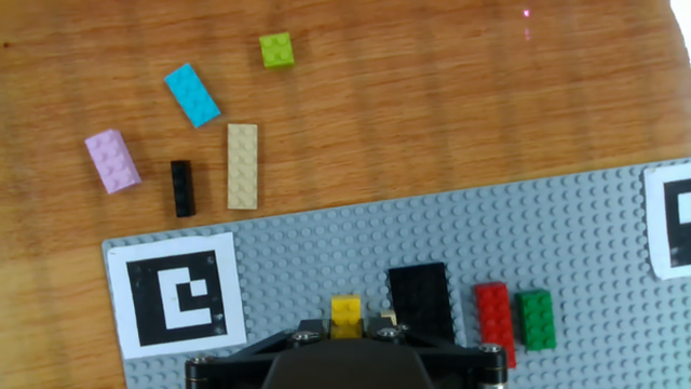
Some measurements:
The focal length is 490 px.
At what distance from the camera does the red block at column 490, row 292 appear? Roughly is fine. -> 0.28 meters
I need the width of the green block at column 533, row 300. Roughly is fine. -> 0.02 meters
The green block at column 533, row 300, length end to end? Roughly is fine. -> 0.03 meters
